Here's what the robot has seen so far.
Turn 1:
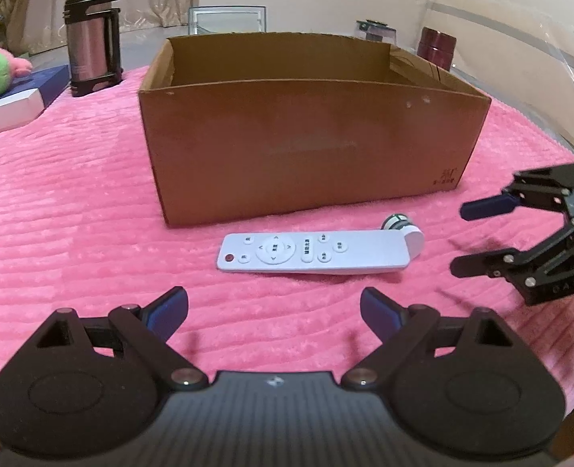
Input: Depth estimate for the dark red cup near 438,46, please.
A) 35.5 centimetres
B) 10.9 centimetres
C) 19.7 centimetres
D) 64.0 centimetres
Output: D
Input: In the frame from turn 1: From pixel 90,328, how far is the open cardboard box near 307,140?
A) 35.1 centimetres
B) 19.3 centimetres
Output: B
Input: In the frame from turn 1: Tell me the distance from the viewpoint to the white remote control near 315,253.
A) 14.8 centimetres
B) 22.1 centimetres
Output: B
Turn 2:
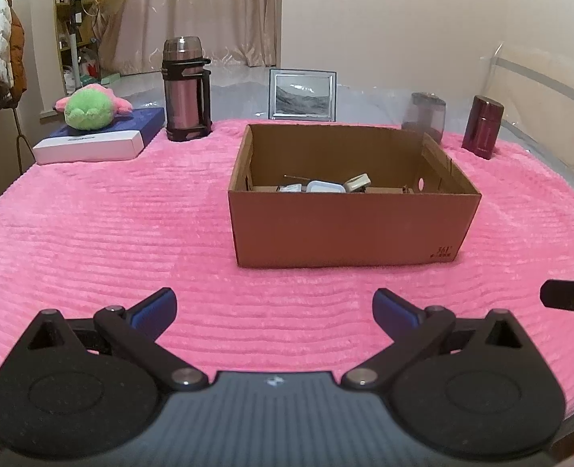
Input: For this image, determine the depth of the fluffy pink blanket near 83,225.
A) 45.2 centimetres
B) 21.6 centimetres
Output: A
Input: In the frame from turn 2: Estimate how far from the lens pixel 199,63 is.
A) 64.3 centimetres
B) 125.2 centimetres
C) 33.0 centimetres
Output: A
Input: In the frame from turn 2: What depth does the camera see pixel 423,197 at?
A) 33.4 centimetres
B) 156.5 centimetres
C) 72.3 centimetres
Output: A
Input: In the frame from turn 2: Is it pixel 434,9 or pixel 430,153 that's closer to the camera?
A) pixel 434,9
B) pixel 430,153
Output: B
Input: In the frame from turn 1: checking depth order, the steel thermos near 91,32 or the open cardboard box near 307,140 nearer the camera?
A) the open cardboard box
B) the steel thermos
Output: A
